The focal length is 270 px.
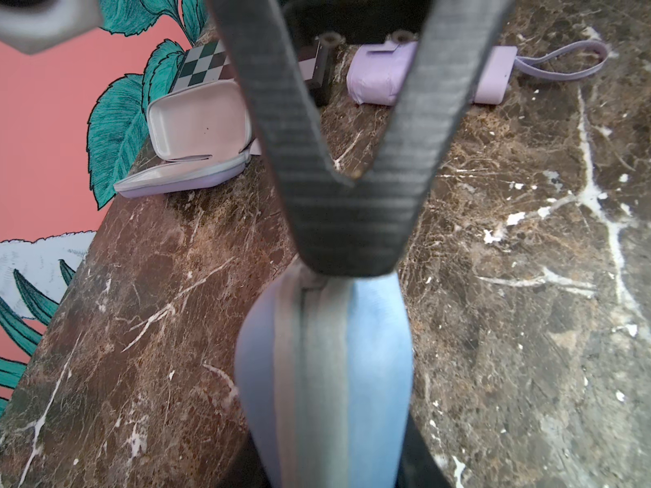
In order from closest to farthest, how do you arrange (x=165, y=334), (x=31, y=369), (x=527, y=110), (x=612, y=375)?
(x=612, y=375), (x=527, y=110), (x=165, y=334), (x=31, y=369)

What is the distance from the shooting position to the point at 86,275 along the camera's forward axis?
0.41 meters

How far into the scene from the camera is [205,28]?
550mm

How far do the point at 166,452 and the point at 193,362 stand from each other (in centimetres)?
7.5

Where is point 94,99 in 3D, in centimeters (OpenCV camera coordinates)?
(-37.9, -22.2, 44.5)

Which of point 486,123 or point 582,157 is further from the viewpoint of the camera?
point 486,123

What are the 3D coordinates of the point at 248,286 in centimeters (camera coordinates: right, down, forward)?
(-8.2, 4.2, 29.5)

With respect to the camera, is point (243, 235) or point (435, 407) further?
point (243, 235)

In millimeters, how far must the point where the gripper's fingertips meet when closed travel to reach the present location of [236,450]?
33

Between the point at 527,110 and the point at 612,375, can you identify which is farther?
the point at 527,110

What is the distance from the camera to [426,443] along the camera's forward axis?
0.248ft

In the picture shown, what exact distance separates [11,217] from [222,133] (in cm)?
31.3

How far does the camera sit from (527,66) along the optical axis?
25.0cm

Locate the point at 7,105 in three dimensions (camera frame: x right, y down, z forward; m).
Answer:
(-0.427, -0.174, 0.364)

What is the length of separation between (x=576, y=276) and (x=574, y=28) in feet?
0.77

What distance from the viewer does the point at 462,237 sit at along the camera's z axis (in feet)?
0.76

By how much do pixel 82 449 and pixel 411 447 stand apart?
0.40 meters

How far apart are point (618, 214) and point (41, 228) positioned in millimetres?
671

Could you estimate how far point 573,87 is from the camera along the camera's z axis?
240 millimetres

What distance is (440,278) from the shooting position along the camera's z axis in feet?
0.75

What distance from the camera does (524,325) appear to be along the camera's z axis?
19.7cm

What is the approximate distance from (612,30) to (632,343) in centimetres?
26.1

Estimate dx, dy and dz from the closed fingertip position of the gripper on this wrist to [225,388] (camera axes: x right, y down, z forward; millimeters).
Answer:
(-95, 81, 168)

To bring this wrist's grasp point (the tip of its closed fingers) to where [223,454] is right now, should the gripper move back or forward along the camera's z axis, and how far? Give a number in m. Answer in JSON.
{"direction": "back", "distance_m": 0.031}

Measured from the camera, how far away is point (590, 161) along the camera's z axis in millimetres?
217

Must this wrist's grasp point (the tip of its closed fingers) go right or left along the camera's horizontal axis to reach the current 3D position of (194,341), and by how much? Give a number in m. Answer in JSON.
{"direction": "left", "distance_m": 0.141}

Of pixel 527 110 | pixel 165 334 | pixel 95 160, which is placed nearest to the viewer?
pixel 527 110
